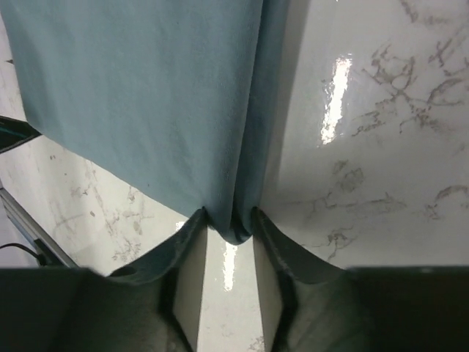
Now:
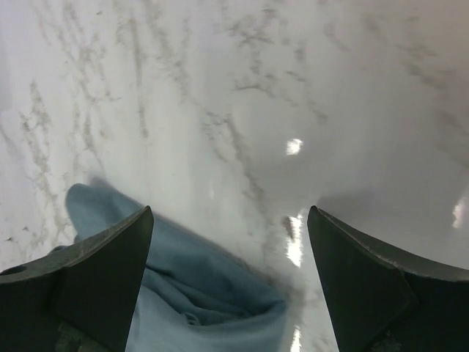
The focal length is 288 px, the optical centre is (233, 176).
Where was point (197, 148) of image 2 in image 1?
out of view
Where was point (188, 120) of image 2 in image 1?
out of view
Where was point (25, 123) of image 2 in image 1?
out of view
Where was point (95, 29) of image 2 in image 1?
out of view
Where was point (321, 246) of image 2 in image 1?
on the gripper
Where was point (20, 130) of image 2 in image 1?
out of view
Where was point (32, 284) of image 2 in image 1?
on the gripper
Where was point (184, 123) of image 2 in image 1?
out of view
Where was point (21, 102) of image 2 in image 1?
out of view
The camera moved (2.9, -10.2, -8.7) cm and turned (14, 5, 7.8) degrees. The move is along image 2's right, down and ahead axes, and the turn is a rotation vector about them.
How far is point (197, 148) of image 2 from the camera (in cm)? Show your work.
In image 1: out of view, so can't triangulate
Estimated depth ~ 18.6 cm
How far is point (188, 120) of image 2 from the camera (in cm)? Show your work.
In image 1: out of view, so can't triangulate
Estimated depth ~ 18.5 cm
